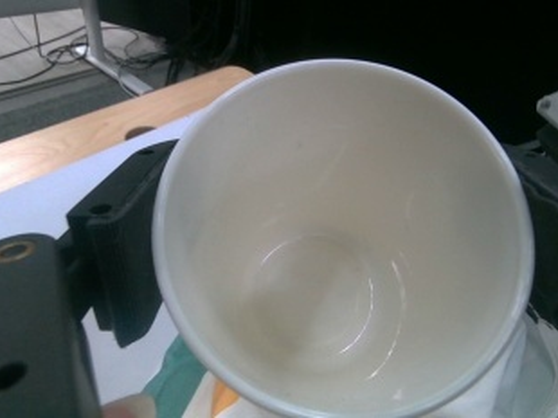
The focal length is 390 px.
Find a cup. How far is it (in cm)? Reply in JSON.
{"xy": [342, 236], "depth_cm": 12.7}
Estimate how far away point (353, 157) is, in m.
0.112
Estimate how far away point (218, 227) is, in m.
0.102
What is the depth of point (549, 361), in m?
0.296
